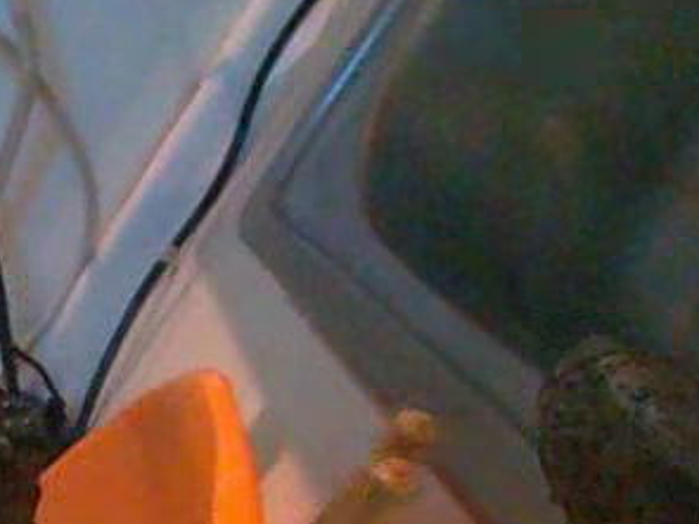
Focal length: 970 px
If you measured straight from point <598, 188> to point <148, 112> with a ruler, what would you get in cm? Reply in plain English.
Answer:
distance from point <598, 188> to point <148, 112> is roughly 22.3 cm
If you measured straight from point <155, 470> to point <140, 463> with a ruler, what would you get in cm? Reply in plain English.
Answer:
distance from point <155, 470> to point <140, 463> is roughly 0.6 cm
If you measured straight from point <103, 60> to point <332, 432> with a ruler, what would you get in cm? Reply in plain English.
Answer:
distance from point <103, 60> to point <332, 432> is roughly 26.4 cm
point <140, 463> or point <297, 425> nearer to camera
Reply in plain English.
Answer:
Point <140, 463> and point <297, 425> differ in depth, and the closer of them is point <140, 463>.
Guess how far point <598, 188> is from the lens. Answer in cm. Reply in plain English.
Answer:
In camera coordinates, point <598, 188> has a depth of 43.5 cm.
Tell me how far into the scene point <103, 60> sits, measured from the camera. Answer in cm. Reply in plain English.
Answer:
The image puts point <103, 60> at a depth of 47.3 cm.
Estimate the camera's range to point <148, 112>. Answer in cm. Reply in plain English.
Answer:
Point <148, 112> is at a depth of 48.9 cm.
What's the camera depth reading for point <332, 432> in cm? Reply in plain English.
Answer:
Point <332, 432> sits 29.2 cm from the camera.
